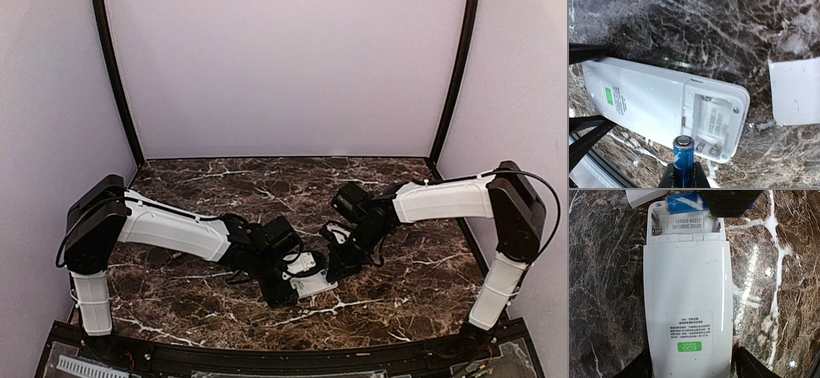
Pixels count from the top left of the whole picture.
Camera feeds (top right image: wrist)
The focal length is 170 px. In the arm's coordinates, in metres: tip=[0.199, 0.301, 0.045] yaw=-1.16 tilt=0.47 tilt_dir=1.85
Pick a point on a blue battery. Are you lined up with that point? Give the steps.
Blue battery: at (683, 161)
Spot straight below the gripper: (697, 147)
Offset right in the image ≈ 0.005 m (measured parallel to the ground, though from here the point appears left of the landing spot)
Offset up in the image ≈ 0.019 m (measured parallel to the ground, though from here the point appears below the landing spot)
Image right, in the arm's axes = (cos(yaw), sin(yaw)) = (cos(-1.16), sin(-1.16)) = (0.399, -0.917)
Image up, in the arm's axes = (-sin(yaw), cos(yaw)) = (0.917, 0.399)
Move = offset right × image right + offset up × image up = 0.005 × (0.399, -0.917) + 0.019 × (0.917, 0.399) = (0.019, 0.003) m
Goal = tip + move = (0.199, 0.301) + (0.019, 0.003) = (0.218, 0.304) m
Length of the move = √(0.019² + 0.003²) = 0.019 m
Lined up (within 0.02 m)? 0.019 < 0.02, so yes
